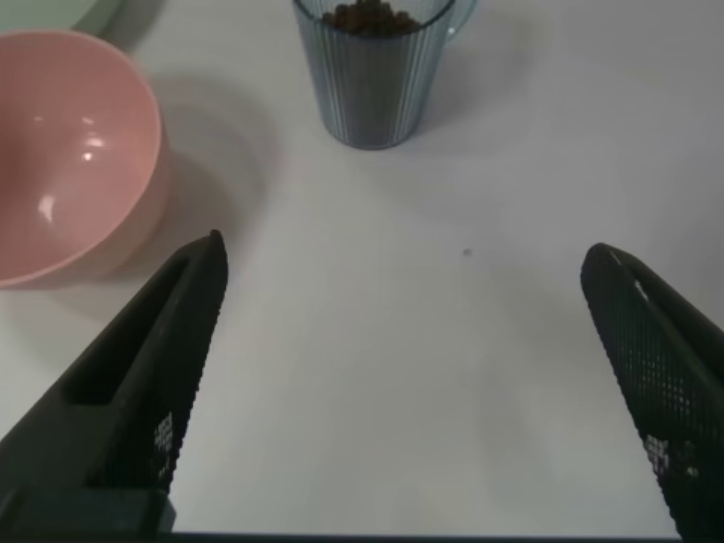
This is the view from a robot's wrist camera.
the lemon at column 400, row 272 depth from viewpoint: not in this picture
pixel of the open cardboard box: open cardboard box not visible
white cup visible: no
